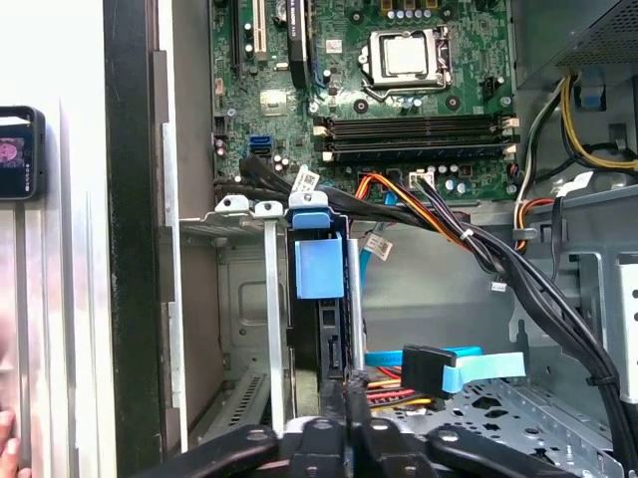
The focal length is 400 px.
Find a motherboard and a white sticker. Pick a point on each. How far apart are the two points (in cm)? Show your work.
Motherboard: at (346, 89), depth ≈ 32.1 cm
White sticker: at (377, 244), depth ≈ 28.3 cm
Offset in the image plane ≈ 12.8 cm
Depth offset = 32.1 − 28.3 = 3.8 cm
Total distance = √(offset in the image plane² + depth offset²) = √(12.8² + 3.8²) = 13.4 cm
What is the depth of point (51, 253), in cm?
33.5
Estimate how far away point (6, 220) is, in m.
0.335
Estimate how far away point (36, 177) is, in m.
0.323
